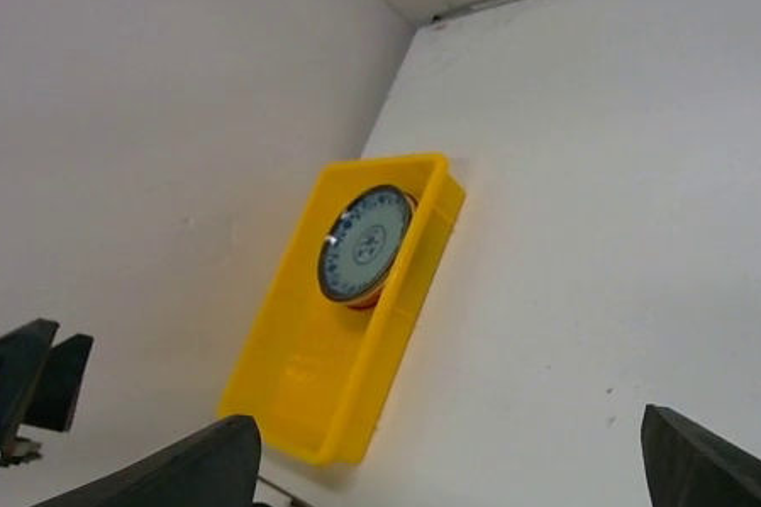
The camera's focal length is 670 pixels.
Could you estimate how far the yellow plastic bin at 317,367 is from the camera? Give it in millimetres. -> about 837 mm
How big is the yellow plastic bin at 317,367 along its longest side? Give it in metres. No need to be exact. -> about 0.37 m
